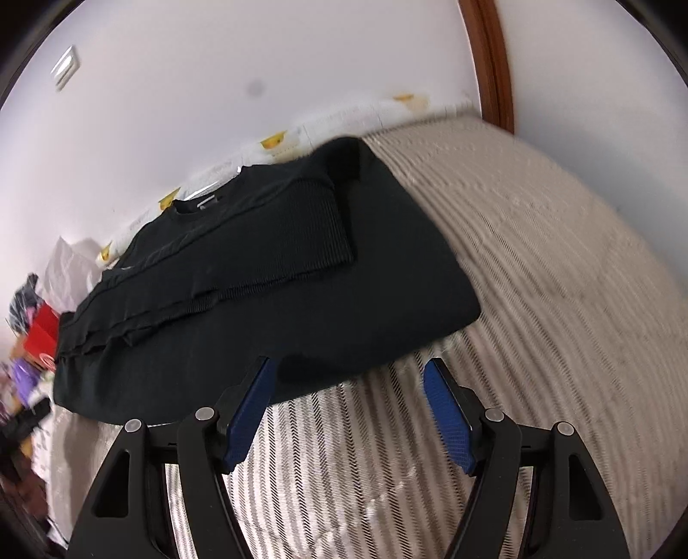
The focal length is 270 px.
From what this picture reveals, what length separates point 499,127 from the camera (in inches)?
17.33

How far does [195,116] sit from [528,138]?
685mm

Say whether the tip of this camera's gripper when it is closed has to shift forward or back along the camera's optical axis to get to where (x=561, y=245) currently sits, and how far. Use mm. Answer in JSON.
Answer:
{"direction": "forward", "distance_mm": 47}

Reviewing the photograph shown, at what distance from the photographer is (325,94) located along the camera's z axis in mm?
413

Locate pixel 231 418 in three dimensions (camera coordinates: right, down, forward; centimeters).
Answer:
(-3.7, 3.9, 6.8)

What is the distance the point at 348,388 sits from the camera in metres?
0.141

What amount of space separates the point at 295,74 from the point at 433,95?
0.278m

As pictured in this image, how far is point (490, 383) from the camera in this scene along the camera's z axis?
13.2 centimetres

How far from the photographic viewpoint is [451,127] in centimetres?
38.4

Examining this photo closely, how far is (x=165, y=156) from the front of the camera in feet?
1.342

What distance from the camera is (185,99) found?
0.345 m

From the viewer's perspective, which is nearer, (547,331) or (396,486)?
(396,486)

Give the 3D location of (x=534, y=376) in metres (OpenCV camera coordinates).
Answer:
(0.109, 0.052, 0.125)

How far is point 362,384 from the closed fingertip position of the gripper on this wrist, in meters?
0.021

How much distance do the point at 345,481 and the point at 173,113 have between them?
2.058ft

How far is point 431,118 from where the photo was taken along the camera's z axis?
409 mm

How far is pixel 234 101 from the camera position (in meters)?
0.383

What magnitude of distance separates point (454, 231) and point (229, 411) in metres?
0.215

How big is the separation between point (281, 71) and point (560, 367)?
1.918 feet

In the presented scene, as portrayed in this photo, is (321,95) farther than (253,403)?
Yes

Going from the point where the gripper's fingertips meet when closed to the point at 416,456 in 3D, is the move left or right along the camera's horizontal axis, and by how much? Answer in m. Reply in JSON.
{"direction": "right", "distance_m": 0.031}

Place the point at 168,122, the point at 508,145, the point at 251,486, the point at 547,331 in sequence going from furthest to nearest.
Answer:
the point at 168,122, the point at 508,145, the point at 547,331, the point at 251,486

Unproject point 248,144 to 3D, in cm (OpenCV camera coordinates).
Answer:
(-20.8, -29.3, 44.9)

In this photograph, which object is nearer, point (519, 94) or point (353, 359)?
point (353, 359)

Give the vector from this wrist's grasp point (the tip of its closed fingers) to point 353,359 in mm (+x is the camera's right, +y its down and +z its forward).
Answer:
(0, 1, 10)

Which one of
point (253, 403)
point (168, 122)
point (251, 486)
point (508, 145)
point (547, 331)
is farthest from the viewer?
point (168, 122)

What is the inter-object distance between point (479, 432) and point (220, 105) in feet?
1.937
